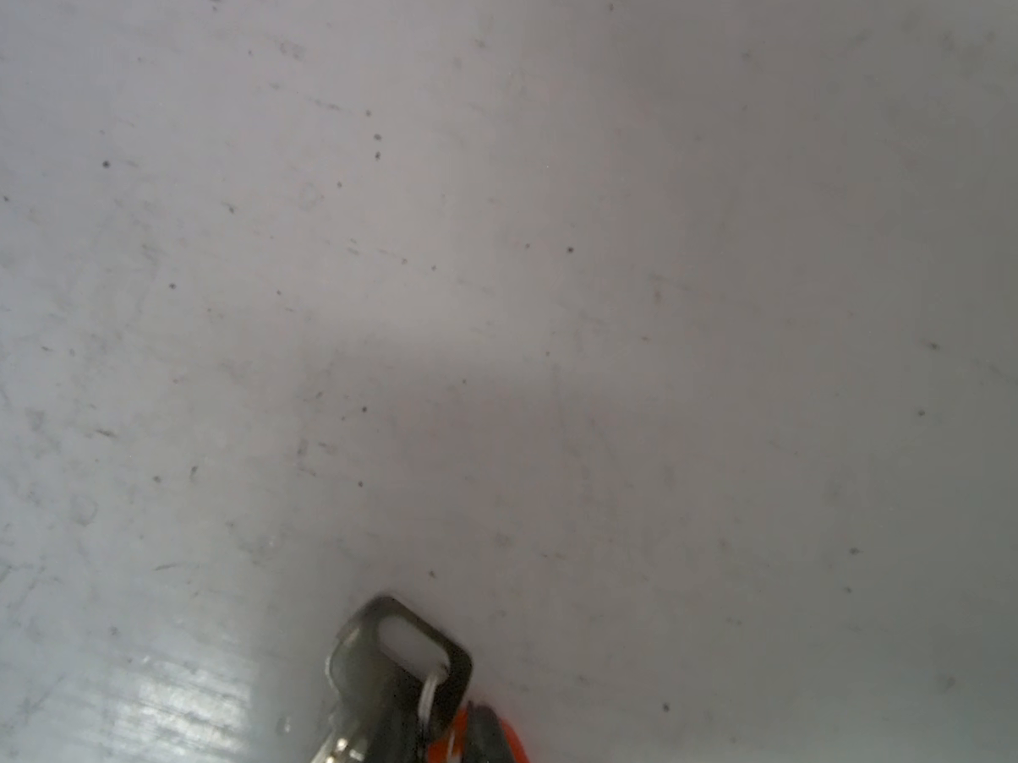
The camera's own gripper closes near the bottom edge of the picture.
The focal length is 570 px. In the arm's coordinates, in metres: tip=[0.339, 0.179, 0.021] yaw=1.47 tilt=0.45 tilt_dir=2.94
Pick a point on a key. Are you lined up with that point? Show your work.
Key: at (370, 681)
Spot straight below the gripper: (430, 700)
Offset right in the picture ~ -0.011 m
Offset up in the picture ~ 0.004 m
Picture right, in the arm's axes = (cos(yaw), sin(yaw)) = (cos(1.47), sin(1.47)) = (0.101, 0.995)
Picture up, in the arm's axes = (-sin(yaw), cos(yaw)) = (-0.995, 0.101)
Move = offset right * picture right + offset up * picture up = -0.011 * (0.101, 0.995) + 0.004 * (-0.995, 0.101) = (-0.005, -0.011) m
Target = tip + move = (0.339, 0.179) + (-0.005, -0.011) = (0.334, 0.168) m
Length of the move = sqrt((-0.005)**2 + (-0.011)**2) = 0.012 m
Lined up (within 0.02 m)? 0.012 < 0.02, so yes
